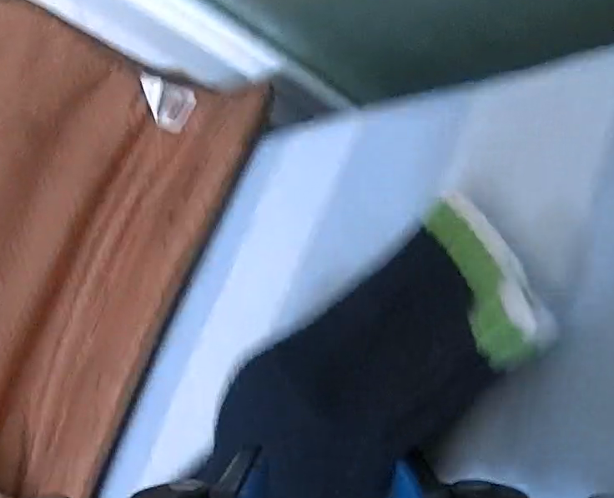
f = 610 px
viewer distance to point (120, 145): 50 centimetres
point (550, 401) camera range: 15 centimetres
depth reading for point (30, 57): 47 centimetres
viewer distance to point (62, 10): 46 centimetres
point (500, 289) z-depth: 17 centimetres
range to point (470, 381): 17 centimetres
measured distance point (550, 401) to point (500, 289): 3 centimetres
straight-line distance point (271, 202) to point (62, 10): 28 centimetres
